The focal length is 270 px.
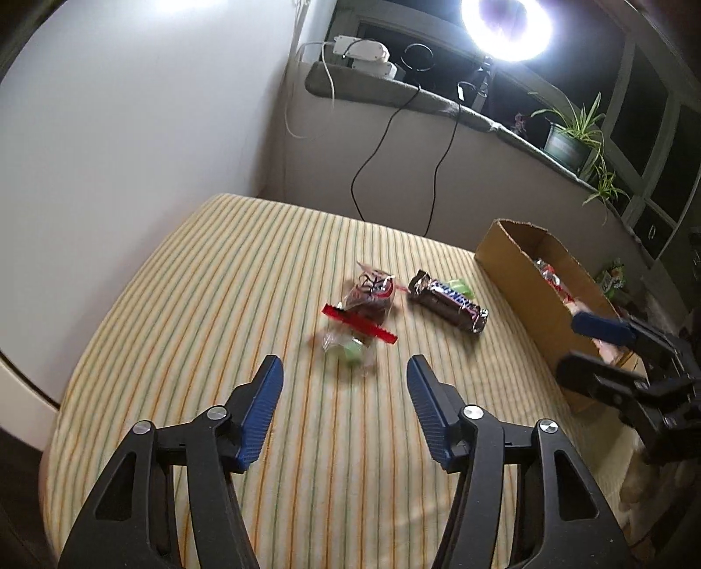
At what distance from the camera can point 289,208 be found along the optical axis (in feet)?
0.980

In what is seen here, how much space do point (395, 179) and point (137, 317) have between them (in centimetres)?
55.9

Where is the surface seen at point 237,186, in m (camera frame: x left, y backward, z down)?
(0.192, -0.424, -0.184)

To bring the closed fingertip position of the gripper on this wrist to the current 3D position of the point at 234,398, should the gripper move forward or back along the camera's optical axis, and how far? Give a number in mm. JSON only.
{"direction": "back", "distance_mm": 49}

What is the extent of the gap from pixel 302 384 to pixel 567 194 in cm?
81.3

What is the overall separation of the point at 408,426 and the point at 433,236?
597mm

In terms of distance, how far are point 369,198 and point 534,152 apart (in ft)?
1.459

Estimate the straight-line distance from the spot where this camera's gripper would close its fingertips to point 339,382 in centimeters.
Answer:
4.6

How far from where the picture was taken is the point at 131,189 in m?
0.167

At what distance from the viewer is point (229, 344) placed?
167 millimetres

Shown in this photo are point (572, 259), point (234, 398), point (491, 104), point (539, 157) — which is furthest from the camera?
point (491, 104)

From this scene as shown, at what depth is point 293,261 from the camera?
240 millimetres

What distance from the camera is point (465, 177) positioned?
550mm

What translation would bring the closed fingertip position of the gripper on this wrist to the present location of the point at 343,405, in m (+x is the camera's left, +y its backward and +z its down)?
(0.001, -0.027, 0.037)

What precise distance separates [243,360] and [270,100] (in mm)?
492

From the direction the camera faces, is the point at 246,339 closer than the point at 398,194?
Yes

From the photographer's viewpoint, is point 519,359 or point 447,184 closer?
point 519,359

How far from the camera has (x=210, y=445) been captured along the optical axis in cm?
5.8

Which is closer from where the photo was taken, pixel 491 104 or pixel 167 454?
pixel 167 454

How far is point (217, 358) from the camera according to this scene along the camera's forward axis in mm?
157

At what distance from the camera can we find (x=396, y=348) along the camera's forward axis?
0.200m

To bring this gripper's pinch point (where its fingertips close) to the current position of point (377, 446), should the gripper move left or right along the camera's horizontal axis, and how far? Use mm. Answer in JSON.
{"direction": "right", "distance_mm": 19}

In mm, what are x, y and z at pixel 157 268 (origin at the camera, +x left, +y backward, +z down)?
(164, -192, -19)

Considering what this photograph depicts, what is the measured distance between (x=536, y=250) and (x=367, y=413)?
1.318 feet

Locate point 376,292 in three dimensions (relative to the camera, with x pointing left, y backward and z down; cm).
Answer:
(-2.2, -19.1, 0.1)

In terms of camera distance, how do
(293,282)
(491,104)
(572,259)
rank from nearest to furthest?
(293,282), (572,259), (491,104)

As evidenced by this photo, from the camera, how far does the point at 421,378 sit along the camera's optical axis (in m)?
0.096
